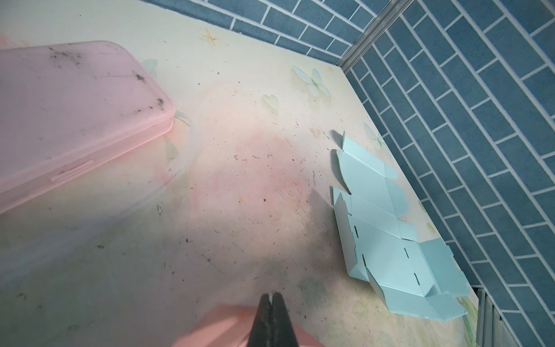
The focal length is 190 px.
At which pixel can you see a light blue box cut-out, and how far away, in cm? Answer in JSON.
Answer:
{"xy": [390, 240], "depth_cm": 37.0}

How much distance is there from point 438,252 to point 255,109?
1.397ft

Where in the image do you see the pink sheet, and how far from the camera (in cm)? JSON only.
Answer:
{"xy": [222, 324], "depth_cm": 17.1}

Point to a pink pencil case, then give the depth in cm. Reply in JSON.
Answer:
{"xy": [69, 114], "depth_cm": 14.6}

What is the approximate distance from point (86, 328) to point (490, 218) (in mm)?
770

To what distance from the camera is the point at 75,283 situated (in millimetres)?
135

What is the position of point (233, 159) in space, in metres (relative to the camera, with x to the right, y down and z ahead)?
(-0.047, -0.036, 0.250)

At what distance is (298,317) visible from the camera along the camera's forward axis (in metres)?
0.211

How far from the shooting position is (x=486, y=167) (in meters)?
0.478

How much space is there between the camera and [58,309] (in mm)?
126

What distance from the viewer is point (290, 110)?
1.201ft

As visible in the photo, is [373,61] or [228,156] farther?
[373,61]

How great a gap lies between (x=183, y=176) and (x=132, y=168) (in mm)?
44

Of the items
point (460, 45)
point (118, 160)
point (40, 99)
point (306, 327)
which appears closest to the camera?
point (40, 99)

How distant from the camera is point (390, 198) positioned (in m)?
0.436

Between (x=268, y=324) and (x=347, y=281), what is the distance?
0.239 metres

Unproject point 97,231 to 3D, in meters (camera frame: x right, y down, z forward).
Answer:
(-0.134, 0.030, 0.152)

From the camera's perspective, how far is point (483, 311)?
0.479 meters

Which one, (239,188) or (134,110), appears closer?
(134,110)

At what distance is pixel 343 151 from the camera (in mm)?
408
